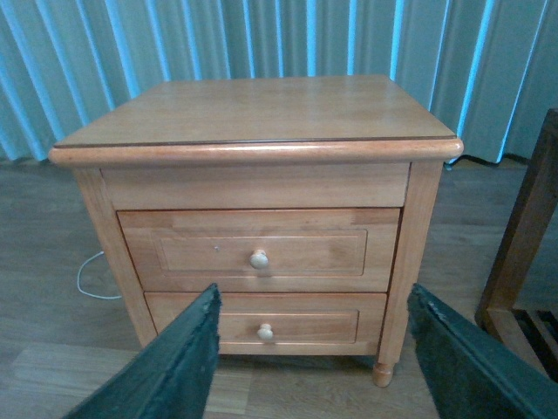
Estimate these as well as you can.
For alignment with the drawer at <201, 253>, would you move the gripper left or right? left
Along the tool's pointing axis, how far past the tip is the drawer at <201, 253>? approximately 317 millimetres
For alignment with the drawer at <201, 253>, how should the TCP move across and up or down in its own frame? left 118 millimetres, down 222 millimetres
